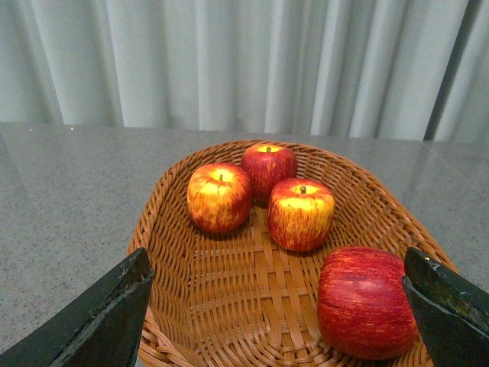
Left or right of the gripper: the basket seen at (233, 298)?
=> With the gripper as reference, the basket sits to the left.
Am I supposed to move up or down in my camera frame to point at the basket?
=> For the jaws to point directly at the basket, the camera frame direction is down.
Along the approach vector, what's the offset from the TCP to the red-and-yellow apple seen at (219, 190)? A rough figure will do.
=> The fingertips would come level with the red-and-yellow apple seen at (219, 190) after a forward move of 0.17 m.
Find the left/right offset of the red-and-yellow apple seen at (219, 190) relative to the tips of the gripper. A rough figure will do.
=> Lining my fingers up with the red-and-yellow apple seen at (219, 190) takes a sideways move of 0.03 m to the left.
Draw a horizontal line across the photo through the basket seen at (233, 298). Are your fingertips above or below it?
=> The fingertips appear above the basket seen at (233, 298) in the photo.
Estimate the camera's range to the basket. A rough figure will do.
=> The basket sits 0.26 m from the camera.
